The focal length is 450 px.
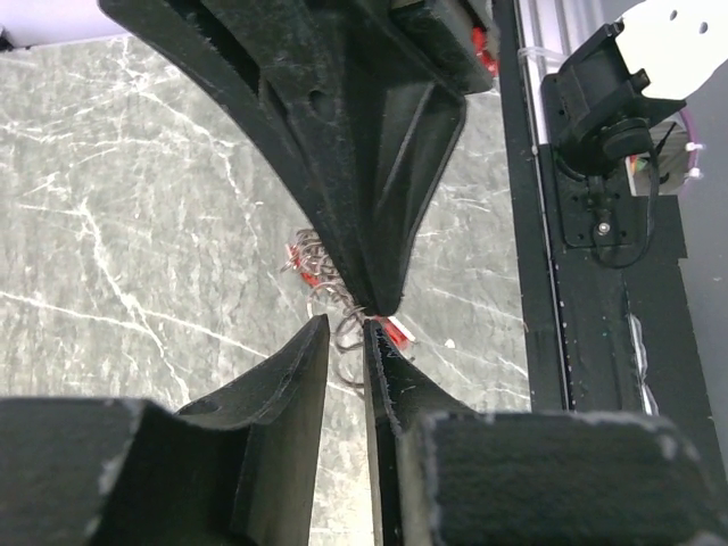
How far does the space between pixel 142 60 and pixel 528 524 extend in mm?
704

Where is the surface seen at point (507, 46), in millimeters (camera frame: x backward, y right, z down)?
(-517, 170, -269)

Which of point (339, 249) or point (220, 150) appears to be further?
point (220, 150)

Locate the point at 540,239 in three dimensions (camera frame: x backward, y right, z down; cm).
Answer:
(-45.7, 18.4, -3.7)

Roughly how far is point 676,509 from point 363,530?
0.444 meters

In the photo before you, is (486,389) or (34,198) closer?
(486,389)

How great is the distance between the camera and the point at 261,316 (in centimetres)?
47.7

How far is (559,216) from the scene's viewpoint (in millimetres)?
455

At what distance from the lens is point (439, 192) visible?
48.2 cm

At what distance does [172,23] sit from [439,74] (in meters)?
0.076

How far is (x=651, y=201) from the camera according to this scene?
0.434 meters

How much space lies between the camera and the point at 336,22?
0.104 metres

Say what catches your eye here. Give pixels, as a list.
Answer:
- red key [398,332]

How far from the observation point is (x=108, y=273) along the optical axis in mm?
517

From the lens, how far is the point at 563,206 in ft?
1.480

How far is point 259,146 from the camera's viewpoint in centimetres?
13.2

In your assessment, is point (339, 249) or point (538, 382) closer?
point (339, 249)

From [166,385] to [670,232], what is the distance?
1.764 ft
